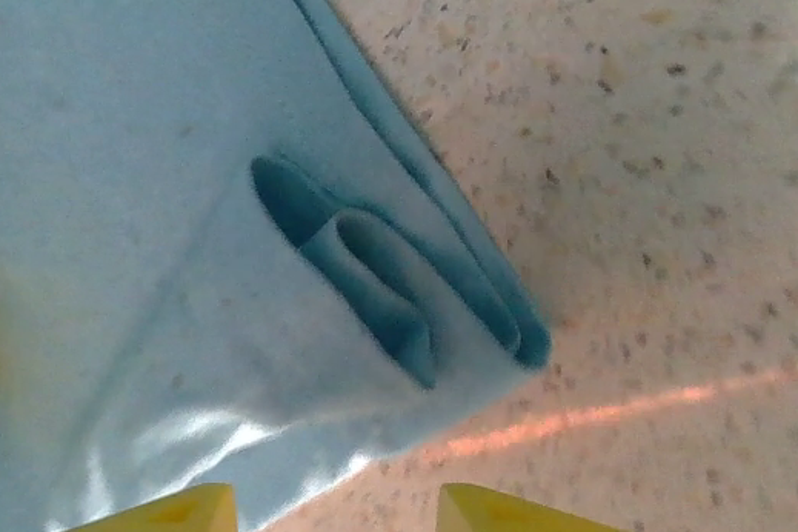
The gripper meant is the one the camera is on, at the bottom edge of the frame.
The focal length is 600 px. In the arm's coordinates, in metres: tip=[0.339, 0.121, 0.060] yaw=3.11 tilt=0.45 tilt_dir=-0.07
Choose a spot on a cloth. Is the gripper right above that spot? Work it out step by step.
Cloth: pixel (223, 271)
Spot straight below the gripper: (424, 367)
Offset right in the picture ≈ -0.051 m
Offset up in the picture ≈ 0.012 m
Picture right, in the arm's axes = (cos(yaw), sin(yaw)) = (cos(3.11), sin(3.11)) = (-1.000, 0.032)
Picture up, in the arm's axes = (-sin(yaw), cos(yaw)) = (-0.032, -1.000)
Move = offset right × picture right + offset up × picture up = -0.051 × (-1.000, 0.032) + 0.012 × (-0.032, -1.000) = (0.051, -0.014) m
Target = tip + move = (0.339, 0.121) + (0.051, -0.014) = (0.390, 0.107) m
Length of the move = √(0.051² + (-0.014)²) = 0.053 m
Lined up (within 0.02 m)? 0.053 ≥ 0.02, so no
